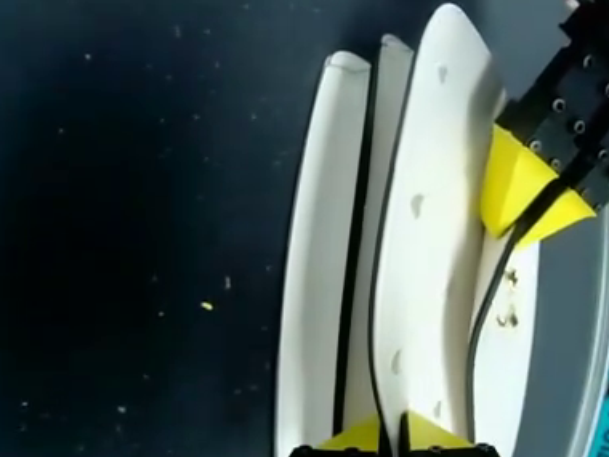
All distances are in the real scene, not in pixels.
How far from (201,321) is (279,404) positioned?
4.3 cm

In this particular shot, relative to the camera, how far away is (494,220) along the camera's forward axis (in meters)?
0.122

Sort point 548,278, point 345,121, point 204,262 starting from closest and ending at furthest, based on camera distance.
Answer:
1. point 204,262
2. point 345,121
3. point 548,278

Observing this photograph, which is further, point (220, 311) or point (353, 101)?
point (353, 101)

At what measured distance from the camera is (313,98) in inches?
5.19

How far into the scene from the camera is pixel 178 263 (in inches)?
4.07

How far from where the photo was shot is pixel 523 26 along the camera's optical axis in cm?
26.0

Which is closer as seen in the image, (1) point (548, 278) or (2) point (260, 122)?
(2) point (260, 122)

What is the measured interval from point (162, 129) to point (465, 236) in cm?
12.1

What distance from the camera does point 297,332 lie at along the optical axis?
122mm

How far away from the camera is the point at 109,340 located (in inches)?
3.52

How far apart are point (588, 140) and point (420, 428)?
12.5 cm

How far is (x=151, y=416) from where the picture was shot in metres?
0.092

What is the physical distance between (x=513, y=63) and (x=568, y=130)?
0.637 ft

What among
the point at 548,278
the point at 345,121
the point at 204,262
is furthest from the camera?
the point at 548,278

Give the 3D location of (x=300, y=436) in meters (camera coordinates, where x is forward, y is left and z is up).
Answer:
(0.118, 0.006, -0.081)

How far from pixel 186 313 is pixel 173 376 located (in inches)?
0.82

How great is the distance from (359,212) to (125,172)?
3.37 inches

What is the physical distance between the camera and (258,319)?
0.116 m

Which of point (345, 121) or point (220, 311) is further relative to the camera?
point (345, 121)

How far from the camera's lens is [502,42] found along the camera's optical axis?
226 mm

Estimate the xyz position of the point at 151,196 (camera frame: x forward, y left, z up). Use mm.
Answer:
(100, 49, 12)

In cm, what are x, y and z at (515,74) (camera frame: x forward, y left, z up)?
(23.4, -16.9, 14.4)
